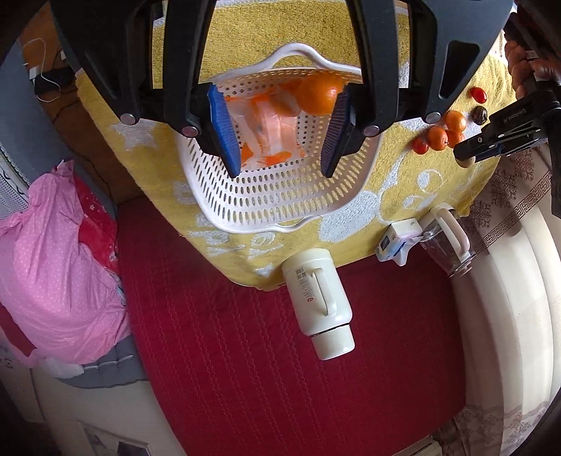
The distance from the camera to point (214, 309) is 88.6 cm.
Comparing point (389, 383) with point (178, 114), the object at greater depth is point (389, 383).
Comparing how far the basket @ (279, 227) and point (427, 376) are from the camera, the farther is point (427, 376).
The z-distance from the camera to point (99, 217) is 79.5 cm.
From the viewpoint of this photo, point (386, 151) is 28.2 cm away.
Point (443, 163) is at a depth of 34.2 cm.
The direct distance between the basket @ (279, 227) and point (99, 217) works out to 107.8 cm.
